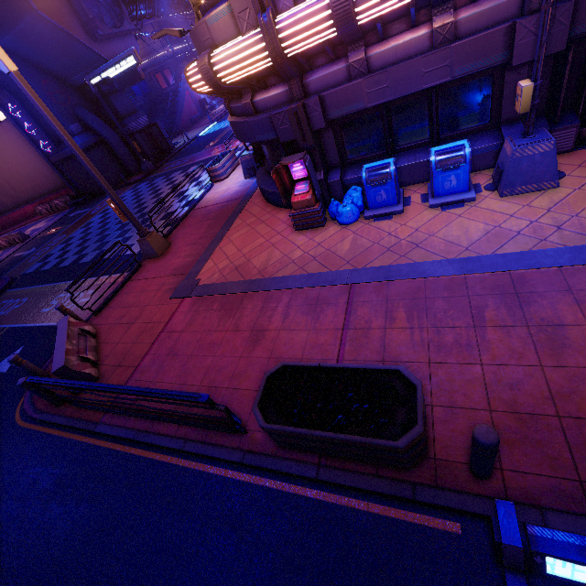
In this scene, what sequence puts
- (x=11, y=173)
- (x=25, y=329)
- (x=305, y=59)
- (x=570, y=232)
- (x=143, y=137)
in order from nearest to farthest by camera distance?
(x=570, y=232)
(x=305, y=59)
(x=25, y=329)
(x=143, y=137)
(x=11, y=173)

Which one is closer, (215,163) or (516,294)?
(516,294)

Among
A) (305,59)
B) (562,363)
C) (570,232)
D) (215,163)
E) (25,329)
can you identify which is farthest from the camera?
(215,163)

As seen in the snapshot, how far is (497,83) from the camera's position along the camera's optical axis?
22.8 ft

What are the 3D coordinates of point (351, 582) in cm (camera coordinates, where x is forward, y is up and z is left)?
(334, -330, -66)

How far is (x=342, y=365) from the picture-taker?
4.16 metres

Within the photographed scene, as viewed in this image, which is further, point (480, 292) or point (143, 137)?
point (143, 137)

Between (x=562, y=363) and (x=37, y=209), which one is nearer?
(x=562, y=363)

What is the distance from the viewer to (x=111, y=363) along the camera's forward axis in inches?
301

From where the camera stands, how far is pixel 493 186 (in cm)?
712

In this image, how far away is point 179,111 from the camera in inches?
1485

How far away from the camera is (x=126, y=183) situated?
25.6 metres

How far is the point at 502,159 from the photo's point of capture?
683 centimetres

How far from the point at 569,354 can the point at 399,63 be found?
6839 millimetres

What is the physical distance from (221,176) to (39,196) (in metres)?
27.3

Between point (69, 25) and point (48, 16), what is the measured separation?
3.97ft

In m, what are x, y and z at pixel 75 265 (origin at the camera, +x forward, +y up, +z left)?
(15.02, 1.38, 11.15)

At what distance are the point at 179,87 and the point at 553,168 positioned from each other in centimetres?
4522

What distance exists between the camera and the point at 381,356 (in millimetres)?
5004

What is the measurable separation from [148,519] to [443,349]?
17.8 feet

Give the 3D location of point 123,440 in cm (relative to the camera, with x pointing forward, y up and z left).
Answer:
(593, -299, 344)

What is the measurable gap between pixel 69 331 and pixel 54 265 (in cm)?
1157

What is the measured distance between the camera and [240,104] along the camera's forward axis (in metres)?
9.09
